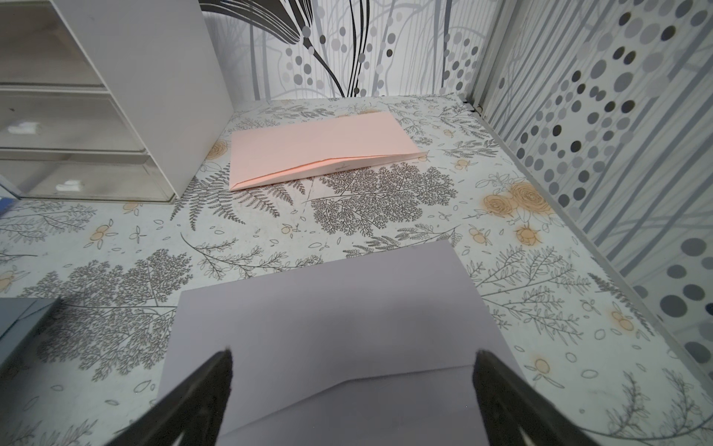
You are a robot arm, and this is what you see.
- The envelope seen at <288, 152>, left or right of the fingertips, and how much (cm)?
- For the envelope seen at <288, 152>: 7.9 centimetres to the left.
- What's the along-axis gap between the gripper tips and the envelope seen at <288, 152> (cm)?
- Something like 23.6 centimetres.
- In the camera's picture, would you move the gripper up or down to point at the envelope seen at <288, 152>?
- That's a move up.
